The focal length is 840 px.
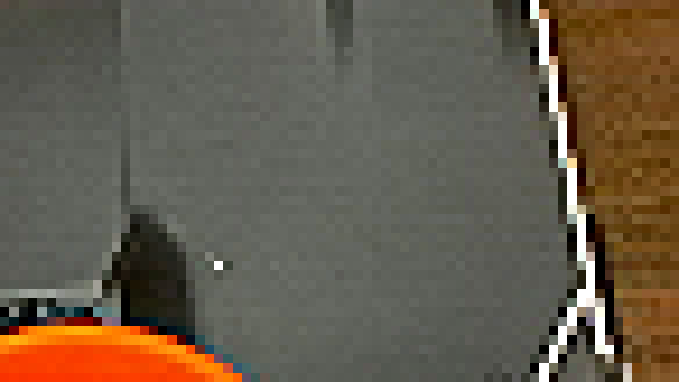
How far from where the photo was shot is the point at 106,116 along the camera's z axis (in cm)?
51.9

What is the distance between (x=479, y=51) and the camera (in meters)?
0.44

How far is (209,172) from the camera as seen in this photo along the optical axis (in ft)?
1.50

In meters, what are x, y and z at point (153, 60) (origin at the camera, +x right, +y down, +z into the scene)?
(-0.108, -0.076, 0.477)

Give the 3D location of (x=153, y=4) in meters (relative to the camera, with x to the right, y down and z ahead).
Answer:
(-0.109, -0.110, 0.484)

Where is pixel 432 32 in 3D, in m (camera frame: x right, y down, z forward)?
(0.045, -0.081, 0.445)

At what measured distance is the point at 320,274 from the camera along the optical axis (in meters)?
0.43

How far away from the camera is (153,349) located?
13.5 centimetres

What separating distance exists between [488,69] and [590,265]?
0.344ft

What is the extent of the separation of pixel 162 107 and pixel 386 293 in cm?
16.3

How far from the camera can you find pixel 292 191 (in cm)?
44.5

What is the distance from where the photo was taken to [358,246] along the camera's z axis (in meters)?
0.43

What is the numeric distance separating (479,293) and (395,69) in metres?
0.12

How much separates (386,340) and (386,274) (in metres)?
0.03

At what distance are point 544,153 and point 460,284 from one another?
2.89 inches

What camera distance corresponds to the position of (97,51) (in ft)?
1.76

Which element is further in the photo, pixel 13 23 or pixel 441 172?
pixel 13 23

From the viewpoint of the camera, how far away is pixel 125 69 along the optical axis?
481 millimetres

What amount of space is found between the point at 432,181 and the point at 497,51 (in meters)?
0.07
